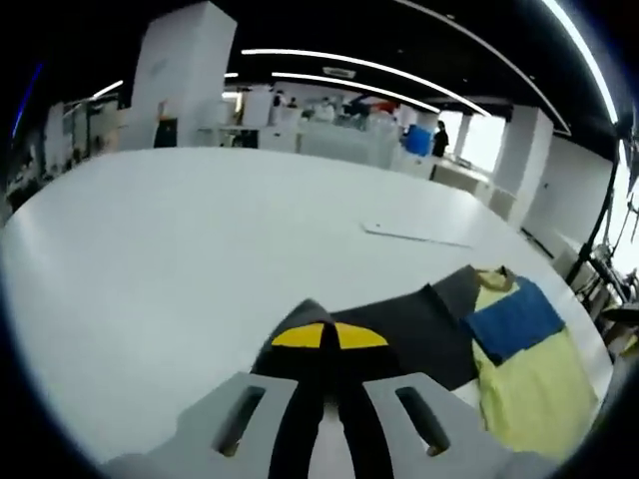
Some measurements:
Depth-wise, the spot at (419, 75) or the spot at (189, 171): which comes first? The spot at (189, 171).
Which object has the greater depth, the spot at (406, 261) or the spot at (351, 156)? The spot at (351, 156).
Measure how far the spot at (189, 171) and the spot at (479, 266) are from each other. Around 807 millimetres.
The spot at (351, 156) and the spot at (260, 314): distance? Around 900 millimetres.
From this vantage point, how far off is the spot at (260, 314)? Around 197 millimetres.
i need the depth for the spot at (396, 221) Around 452 millimetres.
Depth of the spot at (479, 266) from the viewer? Around 350 millimetres.
